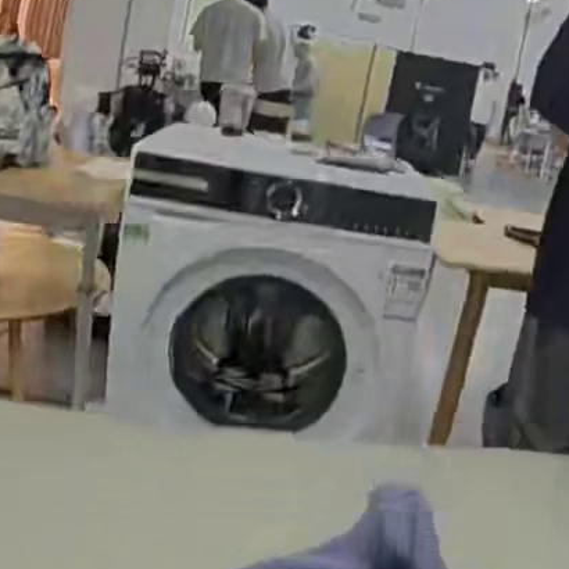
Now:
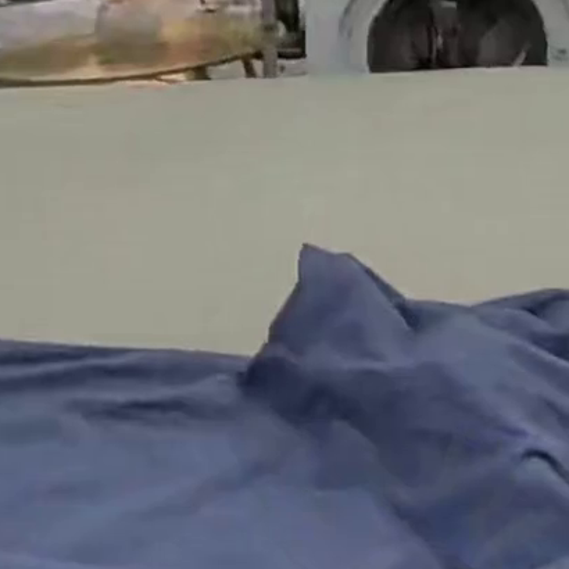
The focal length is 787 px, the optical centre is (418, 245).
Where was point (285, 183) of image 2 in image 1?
out of view
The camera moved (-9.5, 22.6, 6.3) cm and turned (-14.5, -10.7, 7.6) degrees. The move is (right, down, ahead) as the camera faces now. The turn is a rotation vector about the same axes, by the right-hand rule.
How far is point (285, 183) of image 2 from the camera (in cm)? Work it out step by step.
Match in image 1: out of view, so can't triangulate
Depth ≈ 64.5 cm
